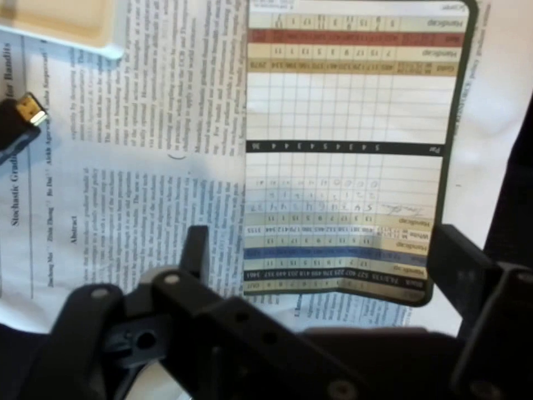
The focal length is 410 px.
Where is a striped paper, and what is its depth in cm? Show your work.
Position in the image: (342, 105)
Edges: (246, 150), (450, 154)
Size in the image = √((450 - 246)² + (154 - 150)²) = 204 px
Real size ≈ 10.6 cm
Depth = focal length × real size / size in the image = 410 × 10.6 / 204 = 21.3 cm
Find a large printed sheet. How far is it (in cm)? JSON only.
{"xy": [154, 183], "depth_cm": 21.1}
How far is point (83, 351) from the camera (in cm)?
8.7
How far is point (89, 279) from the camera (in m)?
0.22
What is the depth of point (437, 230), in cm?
15.6
